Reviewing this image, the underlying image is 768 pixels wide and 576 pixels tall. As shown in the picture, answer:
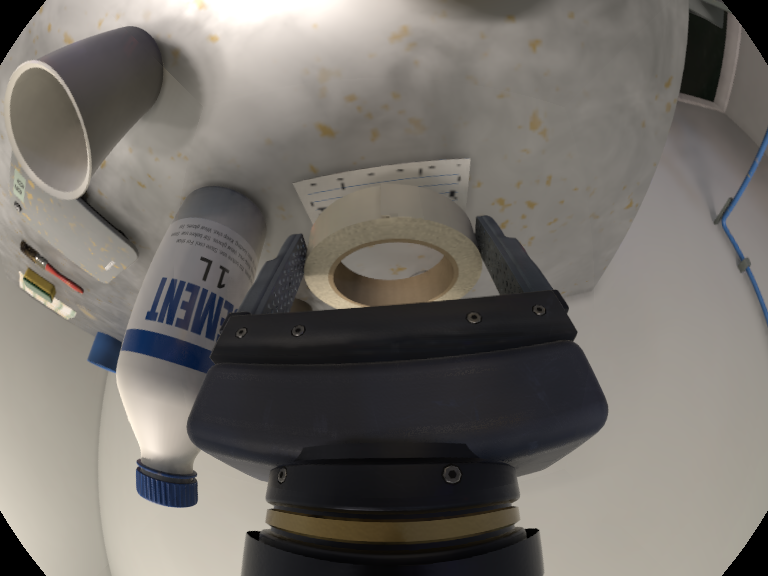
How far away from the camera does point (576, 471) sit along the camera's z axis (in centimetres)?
23.2

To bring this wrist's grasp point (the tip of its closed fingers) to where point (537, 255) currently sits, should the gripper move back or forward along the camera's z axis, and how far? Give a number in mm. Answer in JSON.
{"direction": "forward", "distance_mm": 101}

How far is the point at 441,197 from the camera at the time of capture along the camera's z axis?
0.137 metres

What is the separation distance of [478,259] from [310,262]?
97 mm

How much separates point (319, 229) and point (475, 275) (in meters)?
0.100

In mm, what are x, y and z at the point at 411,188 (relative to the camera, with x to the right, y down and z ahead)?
(14, -51, 132)

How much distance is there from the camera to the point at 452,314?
7.3 cm

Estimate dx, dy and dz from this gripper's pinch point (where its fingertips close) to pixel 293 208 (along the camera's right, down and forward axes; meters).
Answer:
(-0.076, -0.033, 0.040)

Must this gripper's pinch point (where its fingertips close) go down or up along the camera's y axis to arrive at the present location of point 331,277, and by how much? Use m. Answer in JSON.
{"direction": "down", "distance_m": 0.025}

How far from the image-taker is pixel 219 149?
144 millimetres

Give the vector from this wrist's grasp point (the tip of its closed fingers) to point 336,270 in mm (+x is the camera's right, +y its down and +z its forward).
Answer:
(-35, 20, 17)

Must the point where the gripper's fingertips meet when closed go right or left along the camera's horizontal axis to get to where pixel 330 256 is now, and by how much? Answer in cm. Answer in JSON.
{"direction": "left", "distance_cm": 3.3}

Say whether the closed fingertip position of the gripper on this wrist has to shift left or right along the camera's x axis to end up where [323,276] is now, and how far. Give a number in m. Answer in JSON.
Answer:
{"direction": "left", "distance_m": 0.040}

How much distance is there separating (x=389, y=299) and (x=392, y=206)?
9.5 centimetres

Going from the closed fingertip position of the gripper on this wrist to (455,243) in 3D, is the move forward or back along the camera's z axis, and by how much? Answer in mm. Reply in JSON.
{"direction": "back", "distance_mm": 24}

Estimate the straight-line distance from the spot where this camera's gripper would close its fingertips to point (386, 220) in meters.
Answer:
0.039

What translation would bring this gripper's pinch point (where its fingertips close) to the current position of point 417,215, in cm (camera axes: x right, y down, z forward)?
(1.2, -0.3, -3.9)

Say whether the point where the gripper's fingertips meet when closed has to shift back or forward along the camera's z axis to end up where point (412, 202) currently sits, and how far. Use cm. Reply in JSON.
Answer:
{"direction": "back", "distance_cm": 3.5}

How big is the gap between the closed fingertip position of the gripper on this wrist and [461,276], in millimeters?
52

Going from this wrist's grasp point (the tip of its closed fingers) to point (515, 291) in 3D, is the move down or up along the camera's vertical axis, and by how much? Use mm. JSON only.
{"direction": "down", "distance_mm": 33}
